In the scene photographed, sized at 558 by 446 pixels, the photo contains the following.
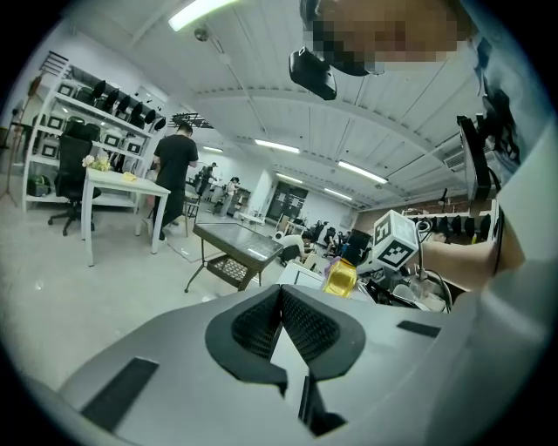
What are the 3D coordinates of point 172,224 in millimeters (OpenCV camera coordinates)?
(-2074, 78, 2170)

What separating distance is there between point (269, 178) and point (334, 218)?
2999mm

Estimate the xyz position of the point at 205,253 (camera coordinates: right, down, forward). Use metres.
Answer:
(-1.099, 0.509, 1.807)

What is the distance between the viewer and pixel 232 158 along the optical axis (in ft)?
15.812

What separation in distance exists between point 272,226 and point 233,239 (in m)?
4.417

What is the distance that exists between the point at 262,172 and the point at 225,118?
2222 millimetres

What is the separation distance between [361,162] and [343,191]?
1.866m

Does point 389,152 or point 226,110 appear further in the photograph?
point 226,110

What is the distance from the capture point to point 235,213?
16.215ft

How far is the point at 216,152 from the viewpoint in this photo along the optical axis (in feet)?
16.180

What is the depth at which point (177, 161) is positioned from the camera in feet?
3.857

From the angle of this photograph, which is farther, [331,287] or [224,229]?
[224,229]

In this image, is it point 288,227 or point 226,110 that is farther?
point 288,227

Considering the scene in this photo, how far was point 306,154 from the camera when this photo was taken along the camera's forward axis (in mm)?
3712

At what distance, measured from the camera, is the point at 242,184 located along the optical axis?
479.7 cm

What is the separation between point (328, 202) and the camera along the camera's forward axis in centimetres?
491.3

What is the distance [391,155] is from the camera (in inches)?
83.03

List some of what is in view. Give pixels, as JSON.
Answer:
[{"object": "black wheeled office chair", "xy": [72, 179]}, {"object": "plain white desk", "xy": [122, 185]}]
